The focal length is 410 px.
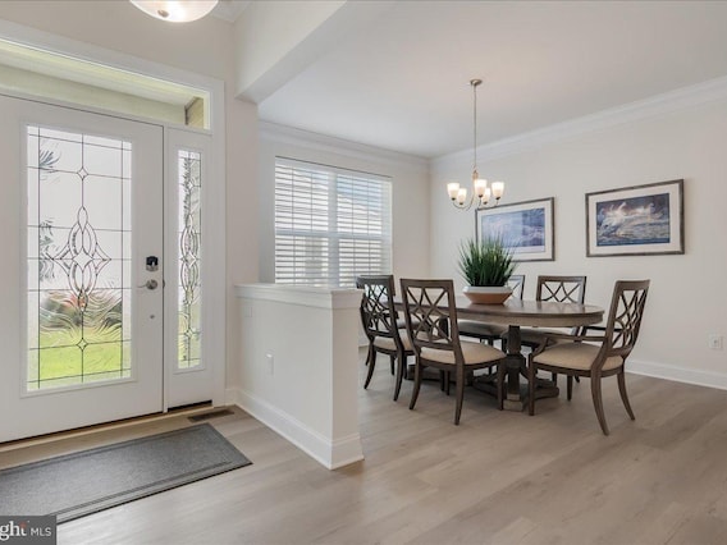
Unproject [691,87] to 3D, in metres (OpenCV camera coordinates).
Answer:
(2.94, -1.65, 3.56)

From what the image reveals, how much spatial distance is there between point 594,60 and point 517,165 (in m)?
1.93

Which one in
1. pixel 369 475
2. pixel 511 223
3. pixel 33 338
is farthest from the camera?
pixel 511 223

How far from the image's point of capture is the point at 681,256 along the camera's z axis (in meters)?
3.71

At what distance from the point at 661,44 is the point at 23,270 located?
4494 millimetres

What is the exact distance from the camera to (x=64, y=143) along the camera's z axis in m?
2.60

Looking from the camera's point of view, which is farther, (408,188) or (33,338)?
(408,188)

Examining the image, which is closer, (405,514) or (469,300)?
(405,514)

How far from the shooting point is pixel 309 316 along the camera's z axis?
2370mm

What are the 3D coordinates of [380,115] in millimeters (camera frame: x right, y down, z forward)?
(192, -1686, 4403)

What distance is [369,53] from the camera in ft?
10.2

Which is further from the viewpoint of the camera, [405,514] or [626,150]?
[626,150]

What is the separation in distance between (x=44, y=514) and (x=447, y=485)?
68.7 inches

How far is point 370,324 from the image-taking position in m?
3.61

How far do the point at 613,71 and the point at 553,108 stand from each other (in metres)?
0.78

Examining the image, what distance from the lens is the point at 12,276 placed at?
2447 mm

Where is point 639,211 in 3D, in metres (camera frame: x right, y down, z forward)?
(2.73, -0.60, 3.95)

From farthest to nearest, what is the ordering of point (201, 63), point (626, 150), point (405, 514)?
point (626, 150)
point (201, 63)
point (405, 514)

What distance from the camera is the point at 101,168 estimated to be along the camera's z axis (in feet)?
8.91

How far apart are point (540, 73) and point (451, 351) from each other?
8.03 ft

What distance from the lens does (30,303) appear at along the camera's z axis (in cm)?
250

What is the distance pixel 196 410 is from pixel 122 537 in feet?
4.74

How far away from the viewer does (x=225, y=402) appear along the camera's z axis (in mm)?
3135
